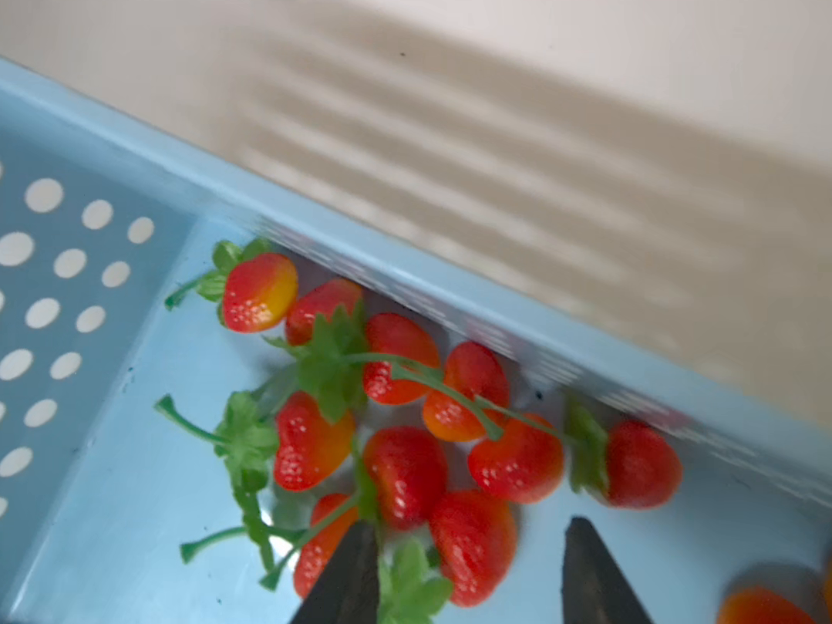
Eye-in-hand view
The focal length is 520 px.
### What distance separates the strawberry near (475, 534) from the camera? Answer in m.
Looks like 0.141 m.

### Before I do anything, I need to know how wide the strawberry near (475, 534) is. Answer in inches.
Approximately 0.9 in.

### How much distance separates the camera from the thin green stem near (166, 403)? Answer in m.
0.170 m from the camera.

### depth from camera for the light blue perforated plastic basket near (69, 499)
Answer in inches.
Maybe 6.7 in.

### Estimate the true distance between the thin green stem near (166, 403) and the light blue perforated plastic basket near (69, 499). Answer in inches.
That's roughly 1.8 in.

